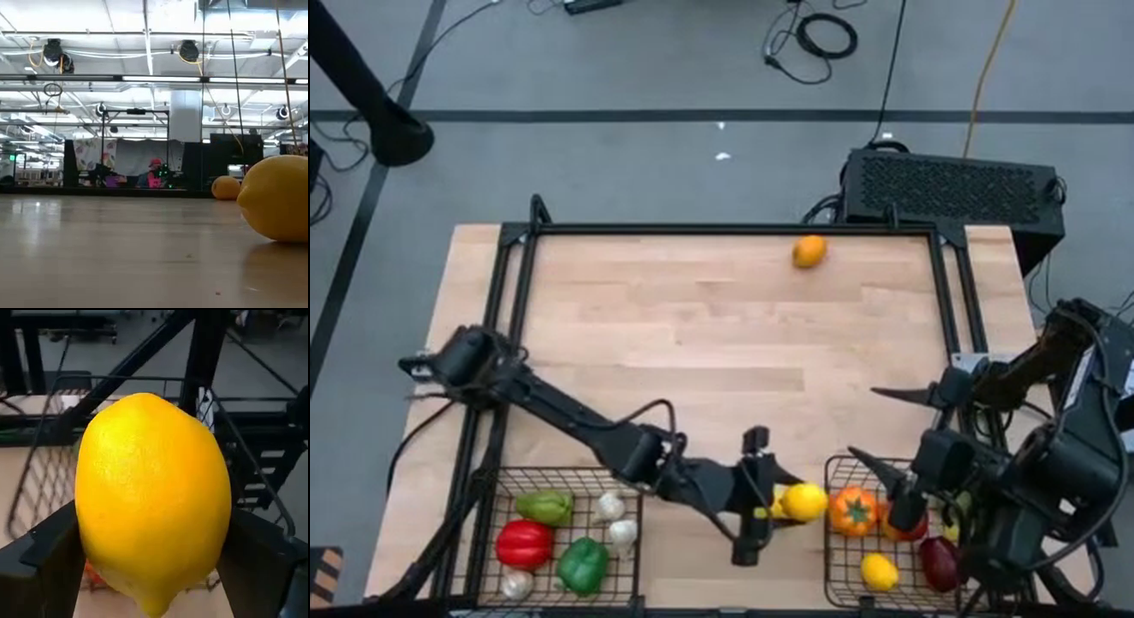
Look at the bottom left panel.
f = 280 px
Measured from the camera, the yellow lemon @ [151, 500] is 7.0 centimeters away.
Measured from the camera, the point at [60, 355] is 267.3 centimeters away.
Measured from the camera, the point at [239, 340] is 353.2 centimeters away.
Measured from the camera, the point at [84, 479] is 7.9 centimeters away.
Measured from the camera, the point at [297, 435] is 55.3 centimeters away.
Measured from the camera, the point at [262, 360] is 303.1 centimeters away.
